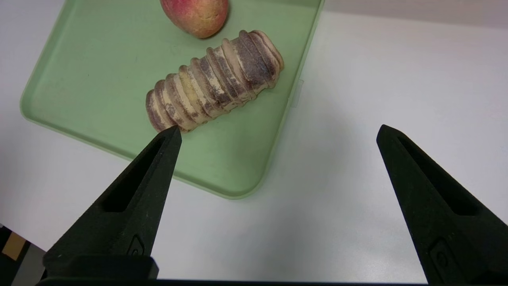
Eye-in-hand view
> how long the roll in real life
14.9 cm
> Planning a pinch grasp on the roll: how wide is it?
6.4 cm
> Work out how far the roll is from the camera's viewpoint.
25.1 cm
